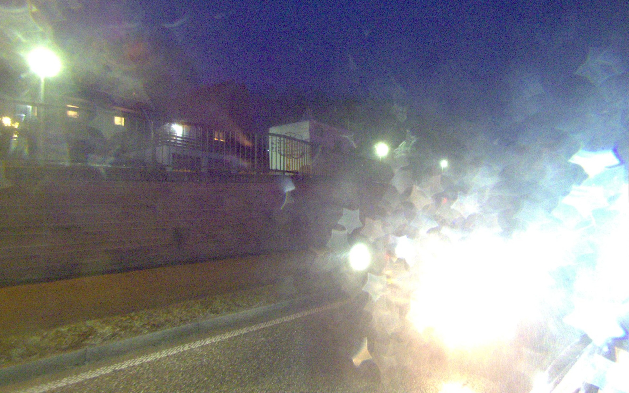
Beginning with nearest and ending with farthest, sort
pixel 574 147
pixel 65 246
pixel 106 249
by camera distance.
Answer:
pixel 65 246 < pixel 106 249 < pixel 574 147

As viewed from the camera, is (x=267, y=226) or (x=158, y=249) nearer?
(x=158, y=249)

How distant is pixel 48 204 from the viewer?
205 inches

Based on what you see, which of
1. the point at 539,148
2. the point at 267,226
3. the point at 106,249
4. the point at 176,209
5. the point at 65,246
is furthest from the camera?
the point at 539,148

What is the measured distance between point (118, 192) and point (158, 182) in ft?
2.29

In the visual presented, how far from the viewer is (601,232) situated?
13422 mm

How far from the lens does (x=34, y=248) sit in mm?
5047

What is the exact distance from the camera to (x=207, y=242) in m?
6.80

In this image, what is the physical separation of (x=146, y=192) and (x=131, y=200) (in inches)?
11.5

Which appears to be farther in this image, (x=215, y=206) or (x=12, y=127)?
(x=12, y=127)

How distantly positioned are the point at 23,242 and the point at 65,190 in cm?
93

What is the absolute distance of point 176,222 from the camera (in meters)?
6.43

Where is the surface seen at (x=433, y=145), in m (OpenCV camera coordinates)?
(13.89, -5.15, 36.64)

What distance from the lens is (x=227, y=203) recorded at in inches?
280

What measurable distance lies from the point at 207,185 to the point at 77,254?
250 cm

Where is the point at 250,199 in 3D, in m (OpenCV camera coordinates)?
(-1.36, 0.15, 7.46)

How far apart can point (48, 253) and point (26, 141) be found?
1421 centimetres

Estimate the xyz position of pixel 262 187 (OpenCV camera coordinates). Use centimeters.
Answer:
(-113, -13, 767)

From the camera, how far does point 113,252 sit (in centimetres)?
568

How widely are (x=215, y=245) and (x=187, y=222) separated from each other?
0.75m

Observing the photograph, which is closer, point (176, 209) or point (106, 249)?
point (106, 249)

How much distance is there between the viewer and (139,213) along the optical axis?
5982 millimetres

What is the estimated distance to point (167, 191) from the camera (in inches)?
249
